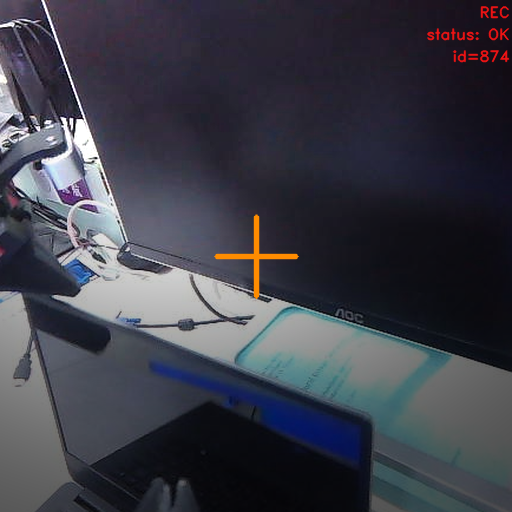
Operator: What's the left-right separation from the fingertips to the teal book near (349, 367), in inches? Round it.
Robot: Right: 4 inches
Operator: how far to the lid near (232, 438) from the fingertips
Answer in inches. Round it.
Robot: 10 inches
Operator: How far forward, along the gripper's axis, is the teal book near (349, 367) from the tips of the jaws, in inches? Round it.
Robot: 12 inches
